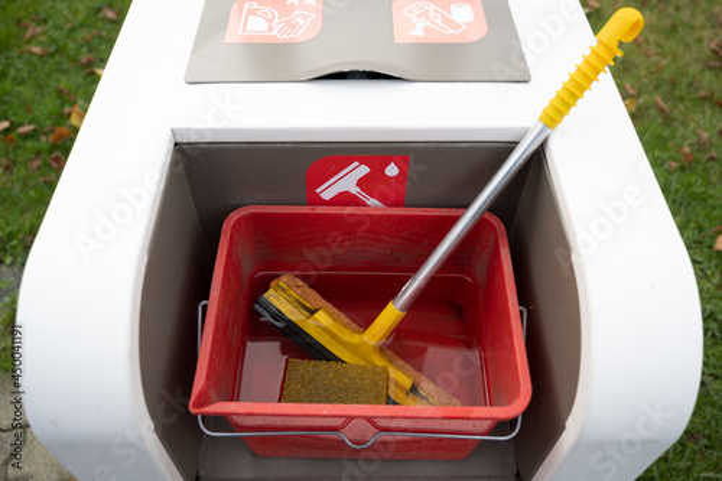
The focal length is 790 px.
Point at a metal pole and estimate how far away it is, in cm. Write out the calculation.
Position in the image: (472, 214)
Edges: (396, 308), (545, 124)
Apparent size = sqrt((545 - 396)^2 + (308 - 124)^2) = 237 px
Actual size ≈ 23.7 cm
Distance = focal length * actual size / apparent size = 790 * 23.7 / 237 = 79.0 cm
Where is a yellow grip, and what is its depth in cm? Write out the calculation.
Position in the image: (594, 64)
Edges: (546, 124), (636, 10)
Apparent size = sqrt((636 - 546)^2 + (124 - 10)^2) = 145 px
Actual size ≈ 13.0 cm
Distance = focal length * actual size / apparent size = 790 * 13.0 / 145 = 70.8 cm
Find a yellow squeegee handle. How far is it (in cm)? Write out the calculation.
Position in the image: (514, 162)
Edges: (370, 341), (636, 12)
Apparent size = sqrt((636 - 370)^2 + (341 - 12)^2) = 423 px
Actual size ≈ 40.4 cm
Distance = focal length * actual size / apparent size = 790 * 40.4 / 423 = 75.5 cm
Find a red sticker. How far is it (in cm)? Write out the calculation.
Position in the image: (358, 181)
Edges: (306, 182), (407, 176)
Apparent size = sqrt((407 - 306)^2 + (182 - 176)^2) = 101 px
Actual size ≈ 11.0 cm
Distance = focal length * actual size / apparent size = 790 * 11.0 / 101 = 86.0 cm
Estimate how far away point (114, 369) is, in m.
0.662
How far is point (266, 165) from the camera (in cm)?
83.6
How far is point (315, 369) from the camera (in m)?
0.831
